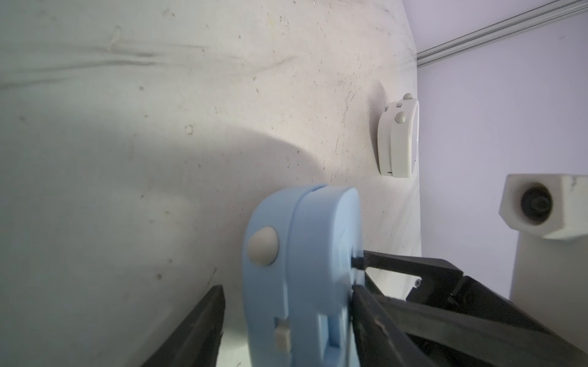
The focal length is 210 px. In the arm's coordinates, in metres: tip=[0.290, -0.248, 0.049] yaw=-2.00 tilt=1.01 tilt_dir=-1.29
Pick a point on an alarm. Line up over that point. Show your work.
Alarm: at (302, 253)
Where the gripper would land: (289, 297)
Gap right in the image ≈ -0.015 m (measured parallel to the ground, though from here the point appears right of the landing spot)
Gap up in the image ≈ 0.023 m
Image right, in the arm's axes = (cos(yaw), sin(yaw)) = (cos(-2.00), sin(-2.00)) = (-0.416, -0.909)
Image up, in the arm's axes = (-sin(yaw), cos(yaw)) = (0.909, -0.416)
Move = gap right × image right + gap up × image up = -0.015 × (-0.416, -0.909) + 0.023 × (0.909, -0.416) = (0.027, 0.004) m
New position = tip + move = (0.290, -0.248) + (0.027, 0.004) = (0.317, -0.244) m
Distance to move = √(0.027² + 0.004²) = 0.027 m
Lined up before moving (within 0.02 m)? 0.027 ≥ 0.02, so no
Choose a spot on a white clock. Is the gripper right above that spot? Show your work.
White clock: at (398, 140)
Where the gripper would land: (289, 297)
Gap right in the image ≈ 0.201 m
Gap up in the image ≈ 0.115 m
Image right, in the arm's axes = (cos(yaw), sin(yaw)) = (cos(-2.00), sin(-2.00)) = (-0.416, -0.909)
Image up, in the arm's axes = (-sin(yaw), cos(yaw)) = (0.909, -0.416)
Move = gap right × image right + gap up × image up = 0.201 × (-0.416, -0.909) + 0.115 × (0.909, -0.416) = (0.021, -0.231) m
New position = tip + move = (0.290, -0.248) + (0.021, -0.231) = (0.311, -0.479) m
Distance to move = √(0.021² + (-0.231)²) = 0.232 m
Lined up (within 0.02 m)? 0.232 ≥ 0.02, so no
